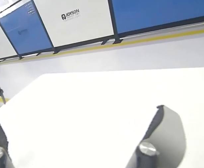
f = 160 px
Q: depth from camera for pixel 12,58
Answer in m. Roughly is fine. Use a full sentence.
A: In this image, the depth of pixel 12,58 is roughly 3.79 metres.
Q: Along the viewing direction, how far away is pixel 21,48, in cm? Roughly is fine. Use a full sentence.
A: In camera coordinates, pixel 21,48 has a depth of 350 centimetres.
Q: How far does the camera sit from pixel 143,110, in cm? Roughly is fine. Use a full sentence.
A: Pixel 143,110 has a depth from the camera of 33 centimetres.
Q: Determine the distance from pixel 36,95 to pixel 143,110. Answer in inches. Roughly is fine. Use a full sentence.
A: distance from pixel 36,95 to pixel 143,110 is roughly 15 inches
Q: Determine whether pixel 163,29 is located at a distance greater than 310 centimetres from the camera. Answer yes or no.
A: No
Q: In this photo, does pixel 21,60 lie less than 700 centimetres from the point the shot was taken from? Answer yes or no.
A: Yes
